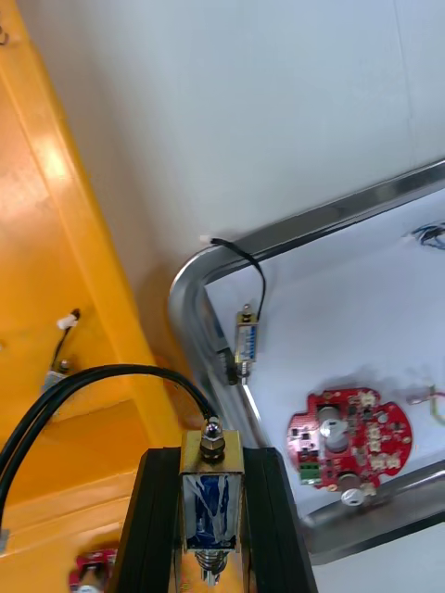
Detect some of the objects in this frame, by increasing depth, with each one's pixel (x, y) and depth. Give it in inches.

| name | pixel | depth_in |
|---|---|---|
| thin wire bundle | [234, 247] | 7.9 |
| red circuit board | [379, 435] | 10.3 |
| metal tray | [412, 502] | 10.9 |

